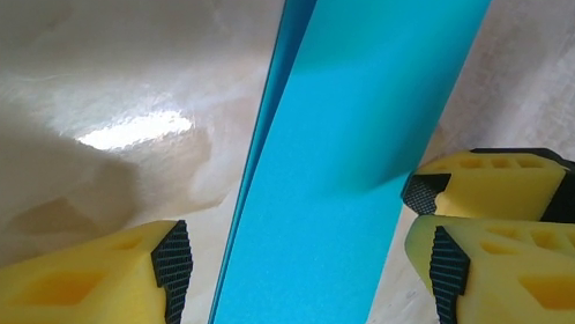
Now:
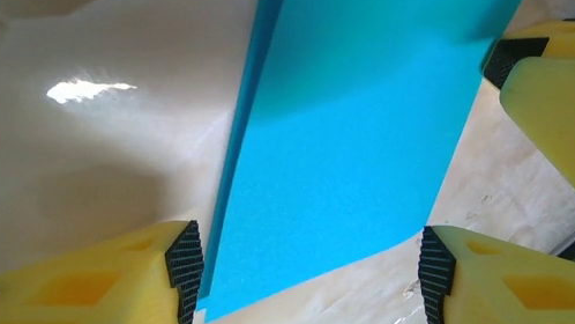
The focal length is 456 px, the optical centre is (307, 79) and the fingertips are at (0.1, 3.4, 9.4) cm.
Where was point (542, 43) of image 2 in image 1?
[445, 178]
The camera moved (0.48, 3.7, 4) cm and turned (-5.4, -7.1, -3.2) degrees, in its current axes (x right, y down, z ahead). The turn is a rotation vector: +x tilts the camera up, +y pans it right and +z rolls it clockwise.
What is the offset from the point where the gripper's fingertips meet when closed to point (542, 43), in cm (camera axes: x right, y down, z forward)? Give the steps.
Same point in image 1: (445, 178)
Lens distortion: small
With the camera's turn undone = (445, 178) rotated by (5.4, 7.1, 3.2) degrees = (502, 147)
Disparity in y = 147 - 43 = 104 px
Pixels from centre = 147 - 79 = 68 px
Depth = (focal length × move down - pixels from centre × move ahead) / disparity = (456 × 3.7 - 68 × 4) / 104 = (1687.2 - 272) / 104 = 1415.2 / 104 = 13.6 cm
Right of the camera = (x - centre x) × depth / focal length = (542 - 307) × 13.6 / 456 = 7.0 cm
Down from the camera = (y - centre y) × depth / focal length = (43 - 79) × 13.6 / 456 = -1.1 cm
From the fingertips = (right, down, depth) - fingertips = (7.0, -1.1, 13.6) - (0.1, 3.4, 9.4) = (6.9, -4.5, 4.2) cm
Between the fingers? no
